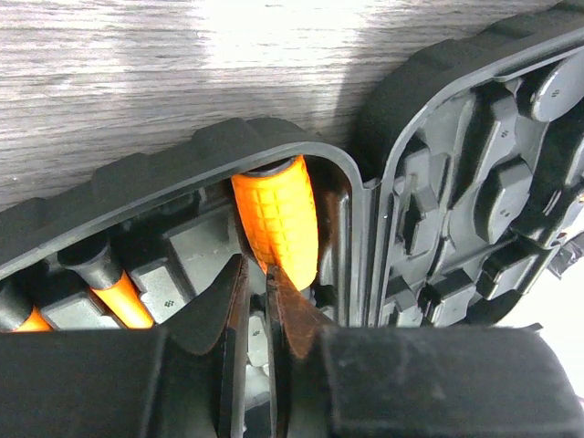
Question: Depth estimate for the spot at pixel 468,37, please. Use centimeters.
Answer: Measured from the camera, the spot at pixel 468,37 is 14.7 cm away.

Question: Find the depth of the spot at pixel 14,206. Use centimeters.
Answer: In camera coordinates, the spot at pixel 14,206 has a depth of 11.2 cm.

Question: Compute the norm of the vector from the spot at pixel 453,130 to the spot at pixel 446,216. Use centimeters.
Answer: The spot at pixel 453,130 and the spot at pixel 446,216 are 6.2 cm apart.

Question: Find the distance between the spot at pixel 453,130 and the camera. Use centimeters.
Answer: From the viewpoint of this photo, the spot at pixel 453,130 is 17.8 cm away.

Question: Length of the straight line joining the spot at pixel 468,37 and the spot at pixel 191,58 (centimeters)?
Answer: The distance of the spot at pixel 468,37 from the spot at pixel 191,58 is about 10.1 cm.

Question: Give the depth of the spot at pixel 191,63 relative to the camera. Use centimeters.
Answer: In camera coordinates, the spot at pixel 191,63 has a depth of 11.5 cm.

